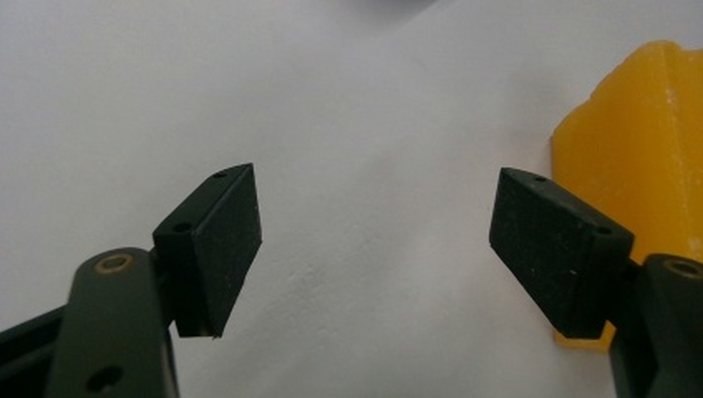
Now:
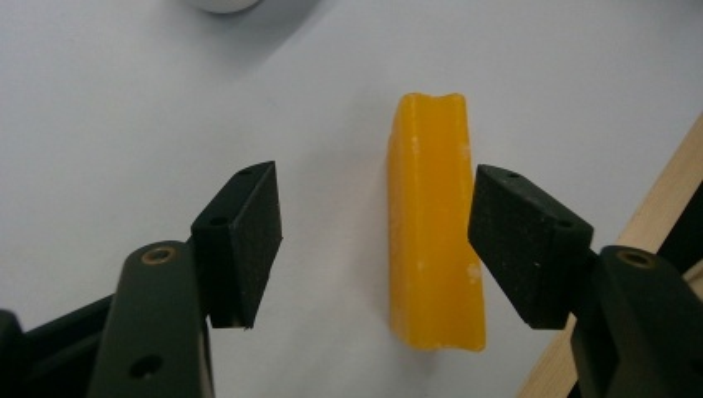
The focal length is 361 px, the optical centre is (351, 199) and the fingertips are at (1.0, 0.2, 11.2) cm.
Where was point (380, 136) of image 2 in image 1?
[544, 117]
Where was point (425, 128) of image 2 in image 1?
[680, 81]
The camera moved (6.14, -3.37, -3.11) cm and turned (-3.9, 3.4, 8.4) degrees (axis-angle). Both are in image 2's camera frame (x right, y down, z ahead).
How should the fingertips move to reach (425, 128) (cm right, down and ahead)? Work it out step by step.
Match in image 1: (680, 81)
Lens distortion: small
Without the rotation = (680, 81) rotated by (3.9, -3.4, -8.4) degrees = (630, 15)
Parallax in x = 630 - 425 = 205 px
Pixels from centre = 630 - 351 = 279 px
Depth = (focal length × move right - pixels from centre × move ahead) / parallax = (361 × 6.14 - 279 × (-3.11)) / 205 = (2216.54 - (-867.69)) / 205 = 3084.23 / 205 = 15.0 cm
Right of the camera = (x - centre x) × depth / focal length = (425 - 351) × 15.0 / 361 = 3.1 cm
Down from the camera = (y - centre y) × depth / focal length = (128 - 199) × 15.0 / 361 = -3.0 cm
Offset = (right, down, depth) - fingertips = (3.1, -3.0, 15.0) - (1.0, 0.2, 11.2) = (2.1, -3.2, 3.8) cm
Between the fingers? no
